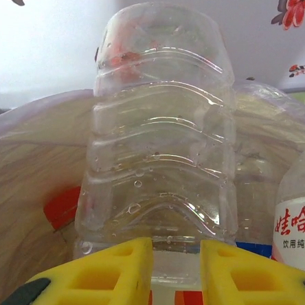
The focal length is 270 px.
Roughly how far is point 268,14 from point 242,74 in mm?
134

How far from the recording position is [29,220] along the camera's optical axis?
0.18m

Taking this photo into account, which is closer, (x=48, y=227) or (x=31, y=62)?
(x=48, y=227)

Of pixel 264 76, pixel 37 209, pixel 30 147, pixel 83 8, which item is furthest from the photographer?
pixel 264 76

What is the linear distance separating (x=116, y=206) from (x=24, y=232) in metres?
0.08

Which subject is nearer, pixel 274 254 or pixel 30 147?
pixel 274 254

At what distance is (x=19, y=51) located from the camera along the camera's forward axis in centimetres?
42.2

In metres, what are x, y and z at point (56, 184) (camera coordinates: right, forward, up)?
(-0.063, 0.183, -0.021)

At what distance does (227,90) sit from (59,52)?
1.191 feet

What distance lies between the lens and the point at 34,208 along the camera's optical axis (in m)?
0.18

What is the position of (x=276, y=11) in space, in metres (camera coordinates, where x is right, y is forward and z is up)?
(0.224, 0.467, 0.255)

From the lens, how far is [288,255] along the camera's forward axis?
0.11 m

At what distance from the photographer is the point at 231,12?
449 mm

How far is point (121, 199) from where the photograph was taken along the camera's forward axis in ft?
0.44

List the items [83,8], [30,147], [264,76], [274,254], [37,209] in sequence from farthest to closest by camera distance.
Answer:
1. [264,76]
2. [83,8]
3. [37,209]
4. [30,147]
5. [274,254]

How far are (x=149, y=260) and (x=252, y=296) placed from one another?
3.9cm

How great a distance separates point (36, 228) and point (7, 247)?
0.062 ft

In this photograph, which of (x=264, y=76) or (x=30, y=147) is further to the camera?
(x=264, y=76)

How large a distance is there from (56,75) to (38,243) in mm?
353

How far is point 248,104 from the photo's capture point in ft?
0.50

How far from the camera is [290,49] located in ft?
1.80

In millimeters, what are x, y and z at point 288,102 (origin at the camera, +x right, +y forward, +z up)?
(77, 147, 29)

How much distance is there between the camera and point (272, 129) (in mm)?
152
